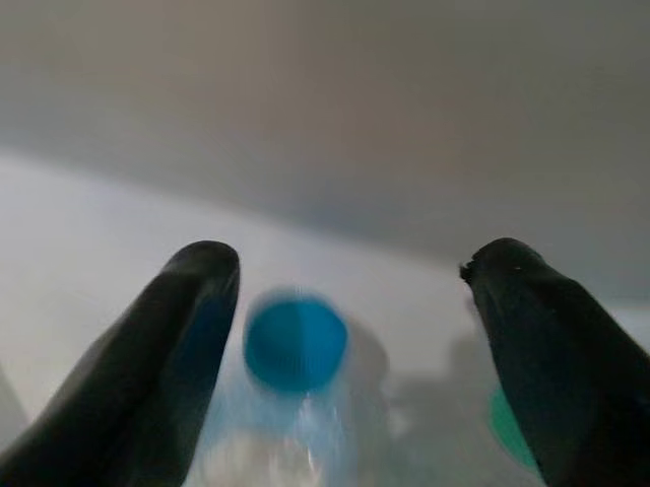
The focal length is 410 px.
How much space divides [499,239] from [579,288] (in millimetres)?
30

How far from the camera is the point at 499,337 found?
82mm

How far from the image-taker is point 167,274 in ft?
0.263

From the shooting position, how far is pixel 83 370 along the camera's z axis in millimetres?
61

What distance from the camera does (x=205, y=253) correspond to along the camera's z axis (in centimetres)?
8.9

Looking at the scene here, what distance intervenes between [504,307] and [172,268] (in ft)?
0.217

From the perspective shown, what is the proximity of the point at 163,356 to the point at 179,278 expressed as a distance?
0.77 inches

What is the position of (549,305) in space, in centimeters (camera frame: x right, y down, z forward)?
(3.9, 1.2, 7.0)

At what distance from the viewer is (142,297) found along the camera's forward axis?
7.4 cm

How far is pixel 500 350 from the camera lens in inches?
3.22

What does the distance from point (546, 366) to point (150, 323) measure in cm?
6.5

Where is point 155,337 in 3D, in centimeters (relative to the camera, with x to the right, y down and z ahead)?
(-2.5, 1.5, 6.2)

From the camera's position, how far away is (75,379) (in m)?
0.061

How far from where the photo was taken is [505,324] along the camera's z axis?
3.11 inches

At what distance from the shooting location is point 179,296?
70 millimetres

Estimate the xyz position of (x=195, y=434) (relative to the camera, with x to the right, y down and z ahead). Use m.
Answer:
(-0.025, 0.038, 0.079)
